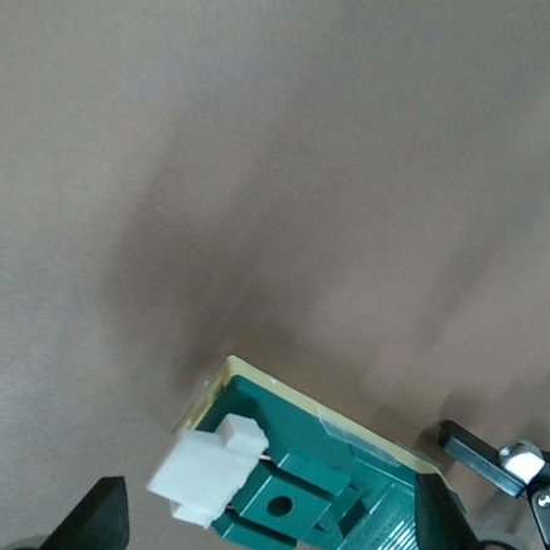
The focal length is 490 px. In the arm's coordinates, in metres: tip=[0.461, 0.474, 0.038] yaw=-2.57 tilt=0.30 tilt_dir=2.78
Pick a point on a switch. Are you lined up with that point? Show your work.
Switch: at (320, 500)
Spot straight below the gripper: (271, 483)
Offset right in the image ≈ 0.016 m
Offset up in the image ≈ -0.008 m
Image right, in the arm's axes = (cos(yaw), sin(yaw)) = (cos(-2.57), sin(-2.57)) = (-0.841, -0.541)
Image up, in the arm's axes = (-sin(yaw), cos(yaw)) = (0.541, -0.841)
Move = offset right * image right + offset up * image up = 0.016 * (-0.841, -0.541) + (-0.008) * (0.541, -0.841) = (-0.018, -0.002) m
New position = tip + move = (0.461, 0.474) + (-0.018, -0.002) = (0.443, 0.472) m
Length of the move = sqrt((-0.018)^2 + (-0.002)^2) = 0.018 m
Lined up (within 0.02 m)? 0.018 < 0.02, so yes
